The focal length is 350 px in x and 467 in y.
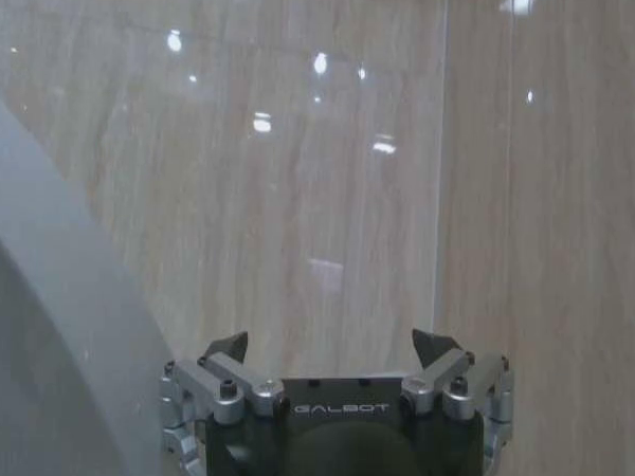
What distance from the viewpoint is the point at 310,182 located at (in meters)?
0.670

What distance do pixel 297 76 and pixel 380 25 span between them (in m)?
0.188

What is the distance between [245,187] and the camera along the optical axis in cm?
66.5

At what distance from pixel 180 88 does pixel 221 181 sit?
0.163 metres

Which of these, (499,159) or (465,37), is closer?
(499,159)

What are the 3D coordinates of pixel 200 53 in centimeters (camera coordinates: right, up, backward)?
(-23.2, 27.5, -67.7)

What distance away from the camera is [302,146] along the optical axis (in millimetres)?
674

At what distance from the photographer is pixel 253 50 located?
0.681m

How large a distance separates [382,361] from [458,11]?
53.3 cm

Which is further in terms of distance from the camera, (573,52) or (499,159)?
(499,159)

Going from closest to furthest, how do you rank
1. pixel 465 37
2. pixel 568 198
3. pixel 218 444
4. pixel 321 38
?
pixel 218 444 < pixel 568 198 < pixel 465 37 < pixel 321 38

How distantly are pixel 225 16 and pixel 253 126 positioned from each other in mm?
179

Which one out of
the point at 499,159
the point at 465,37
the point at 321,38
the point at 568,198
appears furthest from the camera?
the point at 321,38

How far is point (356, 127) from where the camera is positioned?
0.680 meters

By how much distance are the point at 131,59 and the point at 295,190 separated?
1.240 feet

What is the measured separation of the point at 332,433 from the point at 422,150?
2.051 ft

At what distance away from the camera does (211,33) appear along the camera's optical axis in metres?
0.680

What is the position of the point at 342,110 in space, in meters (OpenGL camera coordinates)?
(0.050, 0.191, -0.682)

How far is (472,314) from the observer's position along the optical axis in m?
0.520

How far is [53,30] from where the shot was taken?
2.178 feet

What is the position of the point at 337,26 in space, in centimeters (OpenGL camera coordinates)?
(4.0, 32.2, -69.3)

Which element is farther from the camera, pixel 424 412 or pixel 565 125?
pixel 565 125

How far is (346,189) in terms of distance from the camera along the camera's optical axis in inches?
26.42
